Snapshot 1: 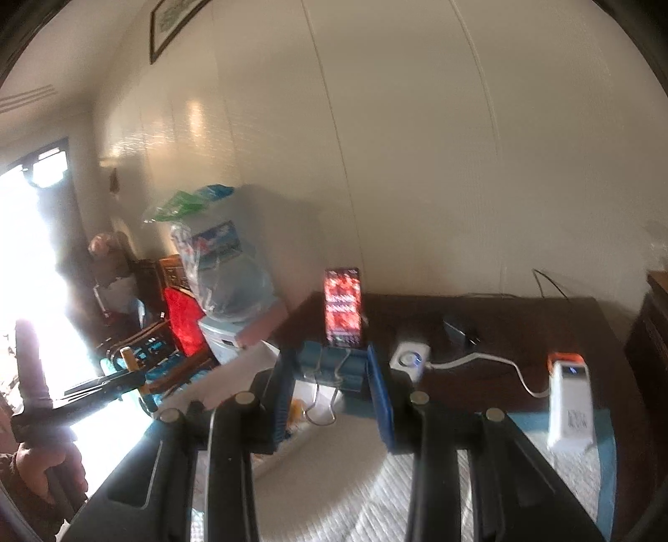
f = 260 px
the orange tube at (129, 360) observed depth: 208 millimeters
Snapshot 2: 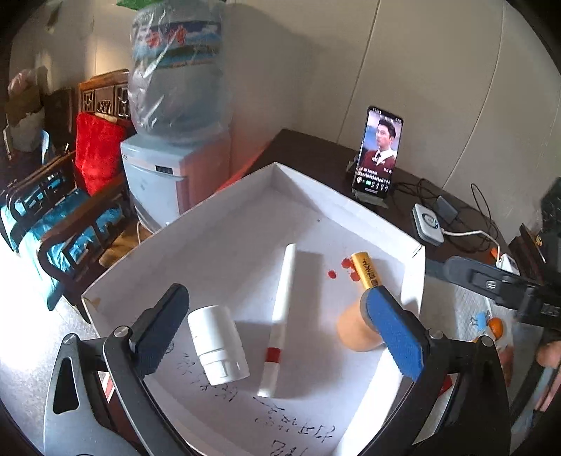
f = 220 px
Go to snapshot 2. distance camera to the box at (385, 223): 267 millimeters
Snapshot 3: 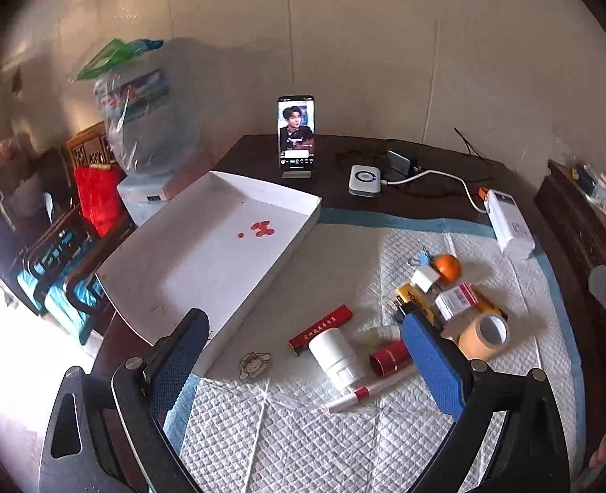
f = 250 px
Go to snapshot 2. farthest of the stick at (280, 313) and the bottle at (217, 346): the stick
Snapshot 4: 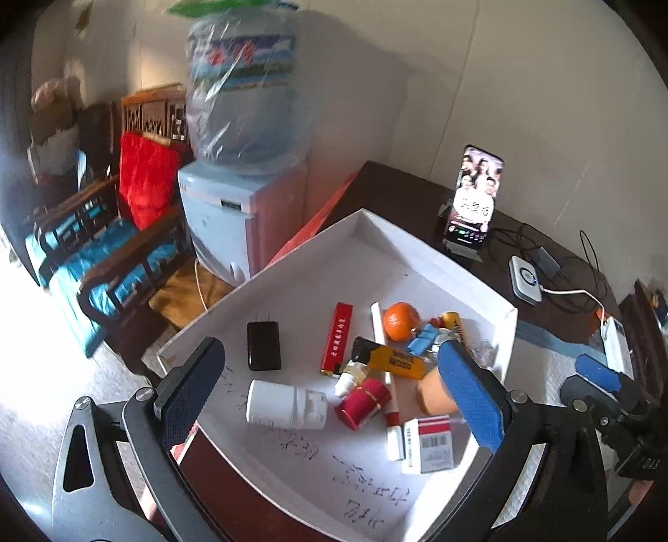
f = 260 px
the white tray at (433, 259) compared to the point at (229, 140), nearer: the white tray at (433, 259)
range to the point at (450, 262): 300 millimeters
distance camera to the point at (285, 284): 280 millimeters
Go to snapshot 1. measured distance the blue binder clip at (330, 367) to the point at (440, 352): 401 millimeters
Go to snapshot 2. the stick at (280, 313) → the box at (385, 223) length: 182 millimeters
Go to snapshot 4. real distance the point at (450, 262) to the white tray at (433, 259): 23 millimeters
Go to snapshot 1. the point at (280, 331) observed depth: 638 millimeters
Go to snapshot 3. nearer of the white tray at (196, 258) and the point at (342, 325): the point at (342, 325)
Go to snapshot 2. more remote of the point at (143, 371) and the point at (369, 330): the point at (369, 330)
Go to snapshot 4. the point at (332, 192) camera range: 724 millimeters
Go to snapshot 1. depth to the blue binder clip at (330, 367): 120 millimeters
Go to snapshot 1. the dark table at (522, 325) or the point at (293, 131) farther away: the point at (293, 131)
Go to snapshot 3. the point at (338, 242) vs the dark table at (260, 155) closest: the point at (338, 242)
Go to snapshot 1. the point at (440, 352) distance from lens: 447 millimeters
